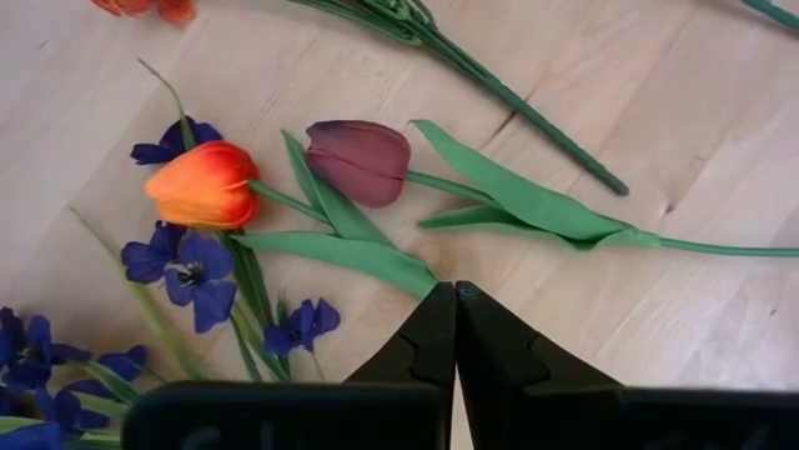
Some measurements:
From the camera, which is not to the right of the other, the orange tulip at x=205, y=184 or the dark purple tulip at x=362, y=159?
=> the orange tulip
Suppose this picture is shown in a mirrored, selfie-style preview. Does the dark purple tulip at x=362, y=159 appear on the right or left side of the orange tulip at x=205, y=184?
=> left
